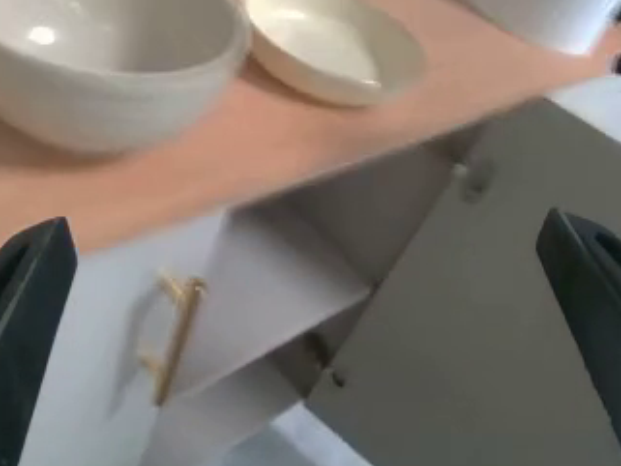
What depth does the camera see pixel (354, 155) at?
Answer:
Somewhere near 385 mm.
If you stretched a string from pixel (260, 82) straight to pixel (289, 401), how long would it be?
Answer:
About 718 mm, straight-line.
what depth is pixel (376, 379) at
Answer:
Depth: 924 mm.
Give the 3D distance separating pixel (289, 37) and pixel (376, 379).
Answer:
About 585 mm.
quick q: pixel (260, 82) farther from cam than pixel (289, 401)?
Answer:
nope
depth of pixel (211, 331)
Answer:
Pixel (211, 331) sits about 720 mm away.
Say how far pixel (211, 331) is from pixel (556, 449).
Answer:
~456 mm
